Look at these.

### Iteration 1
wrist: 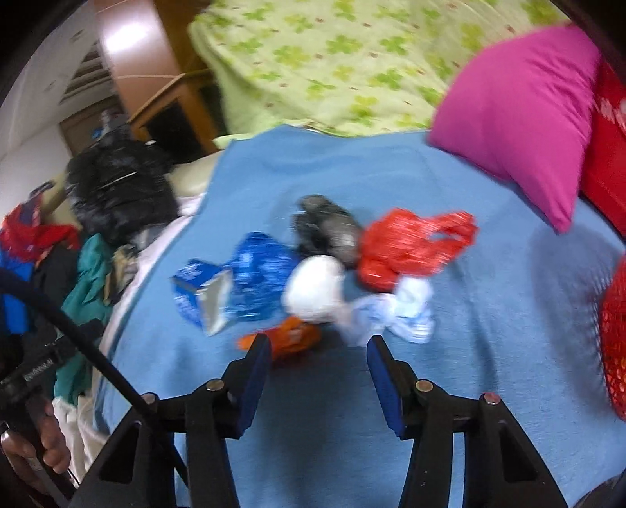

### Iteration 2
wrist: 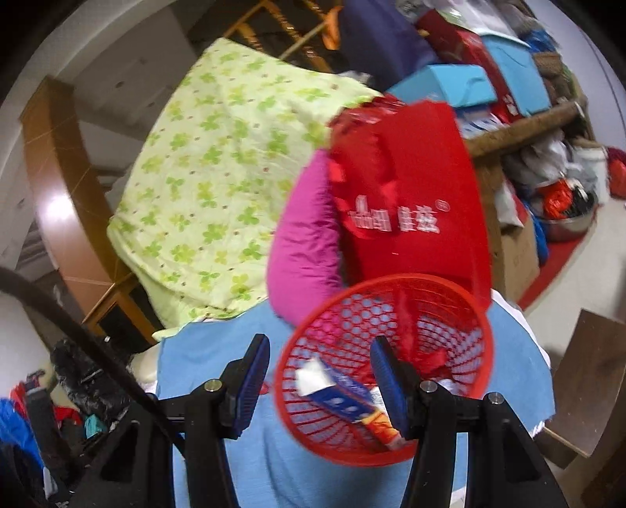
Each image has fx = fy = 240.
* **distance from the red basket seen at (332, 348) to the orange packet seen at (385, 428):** 14 cm
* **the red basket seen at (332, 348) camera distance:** 34 cm
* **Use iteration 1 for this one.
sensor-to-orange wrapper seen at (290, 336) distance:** 19 cm
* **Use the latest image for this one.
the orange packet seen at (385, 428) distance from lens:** 23 cm
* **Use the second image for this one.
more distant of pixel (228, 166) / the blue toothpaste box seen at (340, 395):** Pixel (228, 166)
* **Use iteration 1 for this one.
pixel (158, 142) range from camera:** 80 cm
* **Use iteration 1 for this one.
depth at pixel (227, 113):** 82 cm
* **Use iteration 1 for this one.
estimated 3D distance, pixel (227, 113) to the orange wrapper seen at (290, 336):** 106 cm
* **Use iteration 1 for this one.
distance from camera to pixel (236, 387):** 7 cm
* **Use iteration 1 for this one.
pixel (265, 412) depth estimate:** 17 cm
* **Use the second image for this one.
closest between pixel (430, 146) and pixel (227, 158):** Pixel (430, 146)
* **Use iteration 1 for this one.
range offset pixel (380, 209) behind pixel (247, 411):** 23 cm
